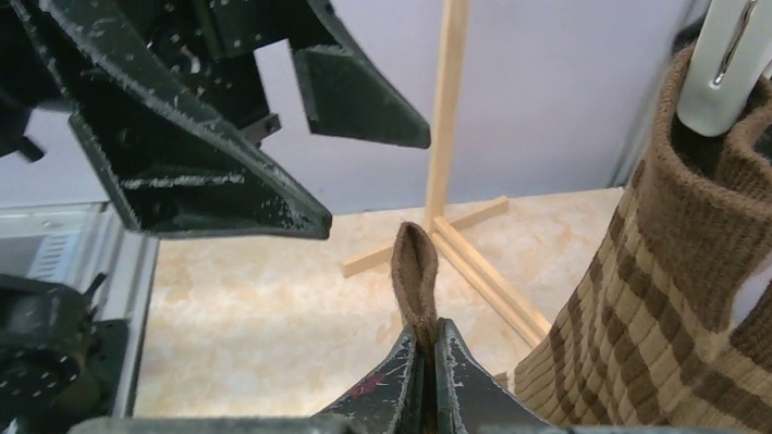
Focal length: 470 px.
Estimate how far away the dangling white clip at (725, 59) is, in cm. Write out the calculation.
Physical size ~ 1.5 cm
Edges: (695, 48), (761, 73)
Size in the image = sqrt((761 - 695)**2 + (73 - 48)**2) = 71 px
Depth = focal length * physical size / size in the image = 470 * 1.5 / 71 = 9.9 cm
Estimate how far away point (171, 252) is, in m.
0.585
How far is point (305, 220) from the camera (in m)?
0.174
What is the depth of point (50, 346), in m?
0.340
